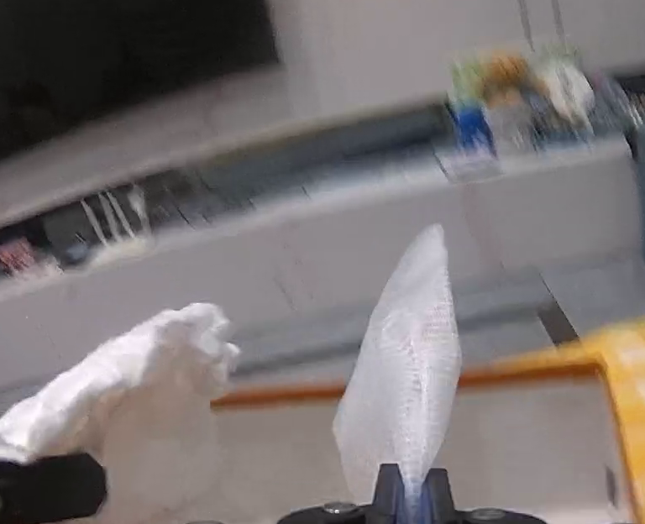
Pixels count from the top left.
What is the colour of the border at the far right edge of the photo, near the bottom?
Yellow-orange
The TV console @ (298, 238) is how far from the camera? Answer in a sentence.
The camera is separated from the TV console @ (298, 238) by 1.63 m.
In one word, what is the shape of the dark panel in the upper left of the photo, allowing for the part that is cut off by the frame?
Rectangular
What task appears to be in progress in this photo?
Pieces of thin, soft material appear to be being picked up and handled with grippers.
